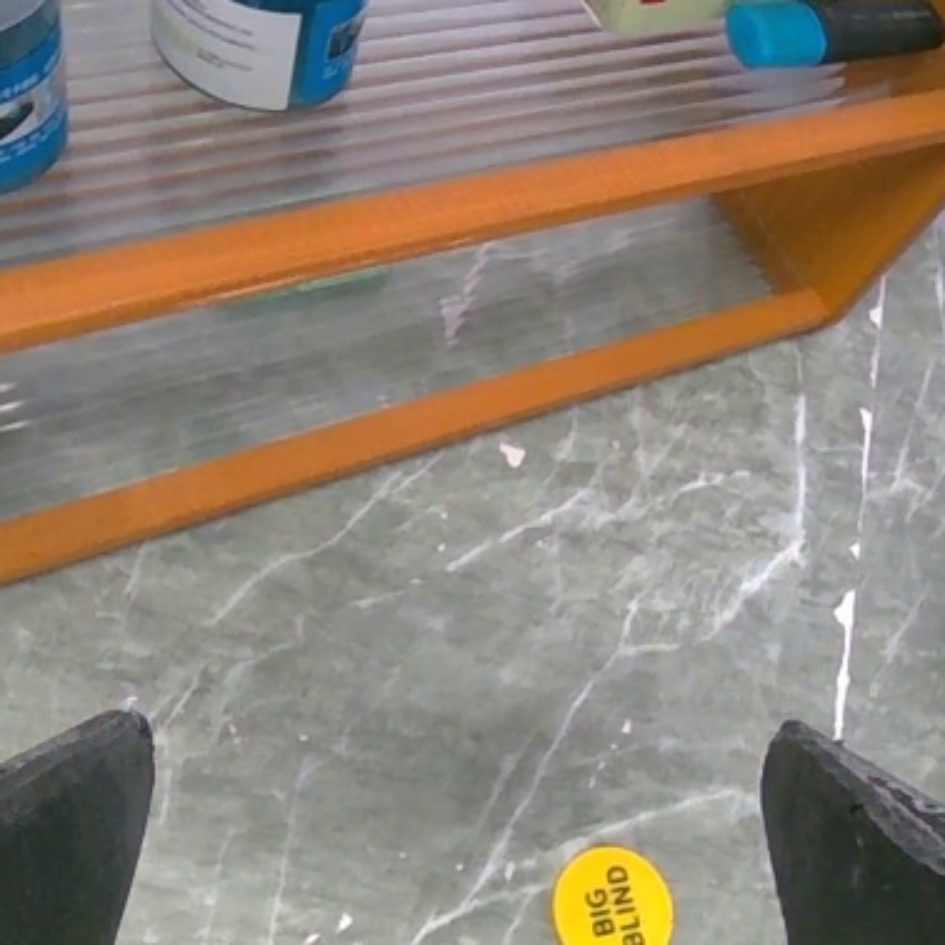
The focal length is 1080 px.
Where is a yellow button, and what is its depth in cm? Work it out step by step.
Position in the image: (611, 901)
Endpoints: (553, 912), (673, 912)
Span in the image = 673 - 553 = 120 px
Real span ≈ 4.9 cm
Depth = focal length × real span / span in the image = 1080 × 4.9 / 120 = 44.1 cm
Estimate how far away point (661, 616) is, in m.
0.49
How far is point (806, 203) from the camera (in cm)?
55.0
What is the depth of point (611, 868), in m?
0.43
